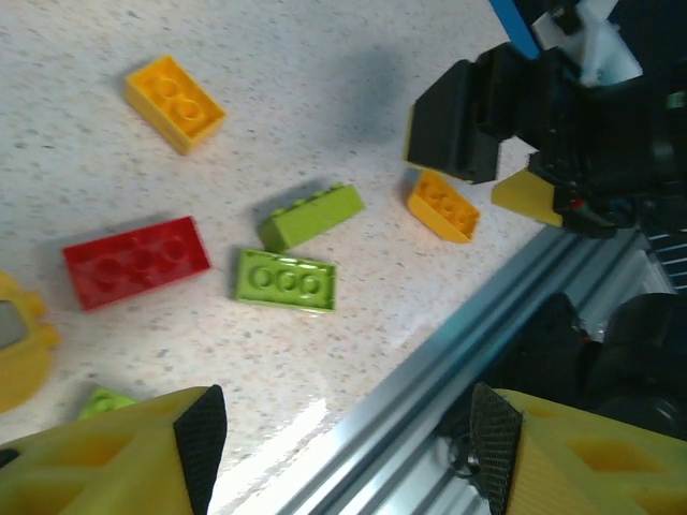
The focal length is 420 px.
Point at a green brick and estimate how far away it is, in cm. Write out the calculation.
Position in the image: (292, 225)
Edges: (261, 240), (357, 193)
Size in the image = sqrt((357 - 261)^2 + (240 - 193)^2) = 107 px
True size ≈ 6.9 cm
Distance from the camera = focal length * true size / size in the image = 420 * 6.9 / 107 = 27.1 cm
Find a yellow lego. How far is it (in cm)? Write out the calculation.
Position in the image: (161, 90)
Edges: (151, 124), (194, 82)
Size in the image = sqrt((194 - 151)^2 + (124 - 82)^2) = 60 px
True size ≈ 3.5 cm
Distance from the camera = focal length * true size / size in the image = 420 * 3.5 / 60 = 24.5 cm
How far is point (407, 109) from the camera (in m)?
0.364
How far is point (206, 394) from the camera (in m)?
0.083
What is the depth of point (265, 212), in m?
0.275
